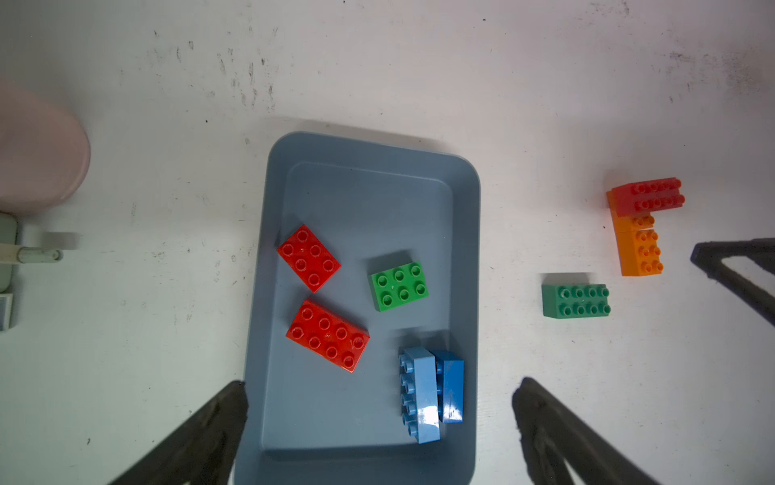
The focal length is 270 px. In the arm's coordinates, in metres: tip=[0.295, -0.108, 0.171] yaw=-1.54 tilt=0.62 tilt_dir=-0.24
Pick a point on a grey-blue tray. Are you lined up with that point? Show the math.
Grey-blue tray: at (369, 201)
Where the gripper would land if it went straight down: (352, 324)
Error right in the image ≈ 0.017 m
Error up in the image ≈ 0.106 m
Image right, in the arm's axes = (cos(yaw), sin(yaw)) = (cos(-1.54), sin(-1.54)) = (0.031, -1.000)
Image up, in the arm's axes = (-sin(yaw), cos(yaw)) = (1.000, 0.031)
Move = error right × image right + error up × image up = 0.017 × (0.031, -1.000) + 0.106 × (1.000, 0.031) = (0.107, -0.014) m
Goal = tip + move = (0.295, -0.108) + (0.107, -0.014) = (0.402, -0.122) m
Distance to move = √(0.107² + (-0.014)²) = 0.108 m
Lined up (within 0.02 m)? 0.108 ≥ 0.02, so no
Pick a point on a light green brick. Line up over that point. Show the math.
Light green brick: at (399, 285)
Where the gripper would land if it went straight down: (352, 324)
Error right in the image ≈ 0.041 m
Error up in the image ≈ 0.030 m
Image right, in the arm's axes = (cos(yaw), sin(yaw)) = (cos(-1.54), sin(-1.54)) = (0.031, -1.000)
Image up, in the arm's axes = (-sin(yaw), cos(yaw)) = (1.000, 0.031)
Move = error right × image right + error up × image up = 0.041 × (0.031, -1.000) + 0.030 × (1.000, 0.031) = (0.031, -0.040) m
Goal = tip + move = (0.295, -0.108) + (0.031, -0.040) = (0.326, -0.148) m
Distance to move = √(0.031² + (-0.040)²) = 0.051 m
Already lined up (within 0.02 m)? 0.051 ≥ 0.02, so no
